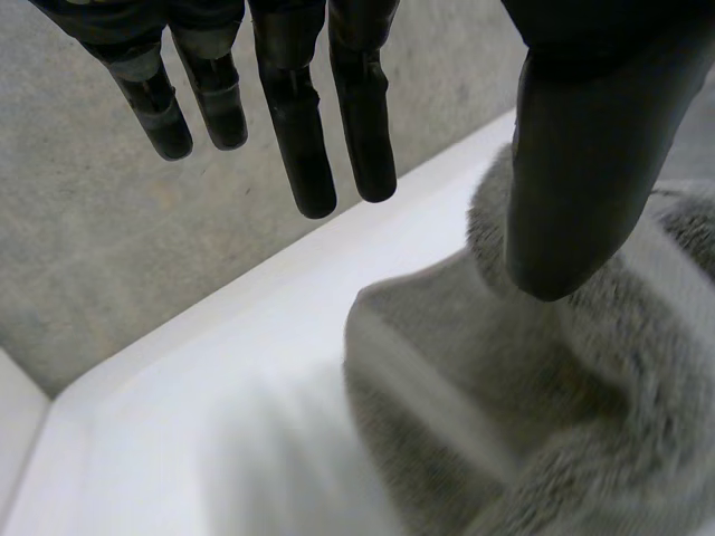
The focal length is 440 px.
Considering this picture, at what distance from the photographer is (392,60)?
703mm

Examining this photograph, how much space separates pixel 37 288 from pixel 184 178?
226mm

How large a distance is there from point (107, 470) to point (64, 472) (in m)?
0.061

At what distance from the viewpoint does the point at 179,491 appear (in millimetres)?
282

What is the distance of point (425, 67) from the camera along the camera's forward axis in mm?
731

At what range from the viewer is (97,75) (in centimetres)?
52.8

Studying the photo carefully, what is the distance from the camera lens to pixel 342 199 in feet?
2.304

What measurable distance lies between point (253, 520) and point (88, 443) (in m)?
0.247

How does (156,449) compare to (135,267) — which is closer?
(156,449)

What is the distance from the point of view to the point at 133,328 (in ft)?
1.945

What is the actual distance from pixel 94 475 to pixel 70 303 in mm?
291

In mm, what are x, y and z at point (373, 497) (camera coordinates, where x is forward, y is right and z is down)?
(214, 7, 111)

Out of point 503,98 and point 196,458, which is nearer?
point 196,458

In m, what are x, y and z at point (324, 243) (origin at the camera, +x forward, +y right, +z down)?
(0.602, -0.047, -0.038)

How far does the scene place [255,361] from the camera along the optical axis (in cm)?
38.7

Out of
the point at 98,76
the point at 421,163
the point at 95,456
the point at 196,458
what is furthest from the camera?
the point at 421,163

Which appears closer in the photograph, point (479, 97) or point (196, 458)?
point (196, 458)

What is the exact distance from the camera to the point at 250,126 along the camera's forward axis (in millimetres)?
619

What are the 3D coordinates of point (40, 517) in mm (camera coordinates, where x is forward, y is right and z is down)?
(326, -238, 184)

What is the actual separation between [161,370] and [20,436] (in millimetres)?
150

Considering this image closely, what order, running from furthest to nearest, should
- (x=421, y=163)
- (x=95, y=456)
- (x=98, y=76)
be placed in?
1. (x=421, y=163)
2. (x=98, y=76)
3. (x=95, y=456)

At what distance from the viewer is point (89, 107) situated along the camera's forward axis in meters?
0.530

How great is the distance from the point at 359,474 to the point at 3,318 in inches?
20.59
